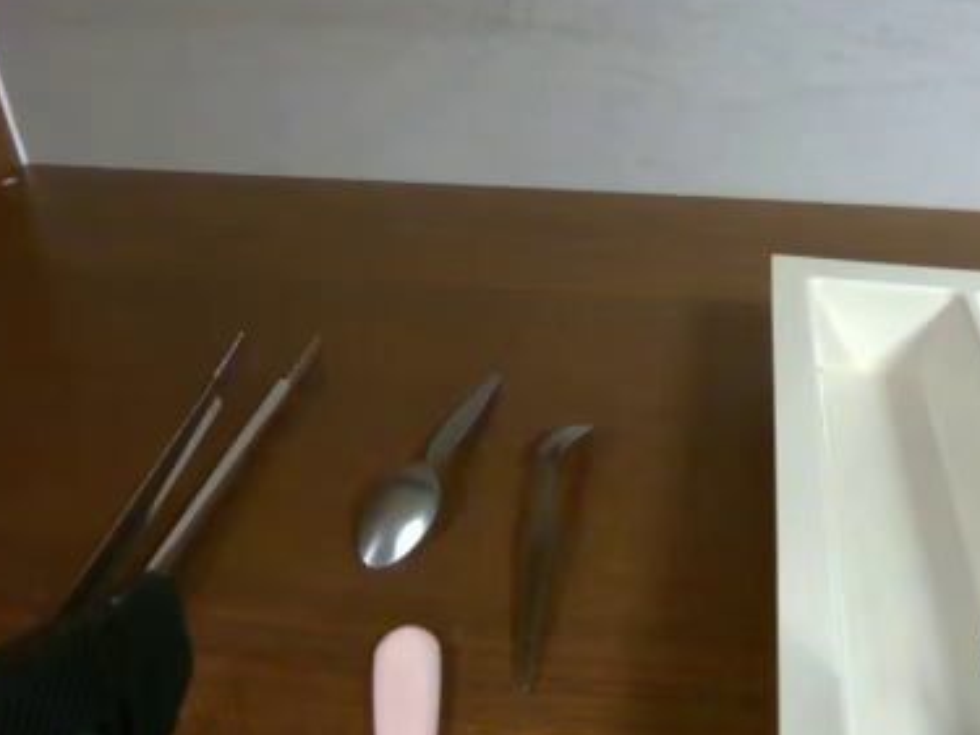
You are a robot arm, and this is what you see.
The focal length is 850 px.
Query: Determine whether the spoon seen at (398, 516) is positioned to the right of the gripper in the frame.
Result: No.
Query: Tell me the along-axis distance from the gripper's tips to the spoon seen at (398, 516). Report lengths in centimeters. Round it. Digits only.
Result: 19
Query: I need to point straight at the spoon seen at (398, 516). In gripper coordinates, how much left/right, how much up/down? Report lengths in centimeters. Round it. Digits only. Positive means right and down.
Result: (-8, 15)
